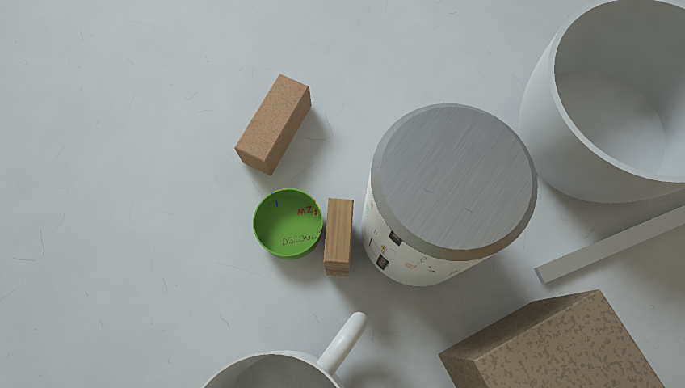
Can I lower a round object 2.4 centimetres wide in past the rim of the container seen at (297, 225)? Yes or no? Yes
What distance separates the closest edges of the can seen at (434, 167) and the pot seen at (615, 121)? About 4.8 centimetres
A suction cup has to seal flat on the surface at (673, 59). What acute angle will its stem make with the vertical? About 84 deg
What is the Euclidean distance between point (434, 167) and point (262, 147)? About 13.1 centimetres
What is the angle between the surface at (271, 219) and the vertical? About 90 deg
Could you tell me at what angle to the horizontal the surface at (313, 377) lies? About 0 deg
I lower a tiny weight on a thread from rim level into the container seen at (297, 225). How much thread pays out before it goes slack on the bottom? About 1.4 centimetres
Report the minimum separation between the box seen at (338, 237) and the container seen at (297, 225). About 0.4 centimetres
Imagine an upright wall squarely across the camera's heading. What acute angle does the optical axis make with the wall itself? About 17 deg
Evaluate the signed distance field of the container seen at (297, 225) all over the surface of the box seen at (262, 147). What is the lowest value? About 1.7 centimetres
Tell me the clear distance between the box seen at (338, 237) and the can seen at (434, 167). About 0.6 centimetres
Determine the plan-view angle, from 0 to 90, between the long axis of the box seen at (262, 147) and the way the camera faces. About 26 deg
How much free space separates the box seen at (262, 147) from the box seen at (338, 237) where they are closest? About 5.2 centimetres
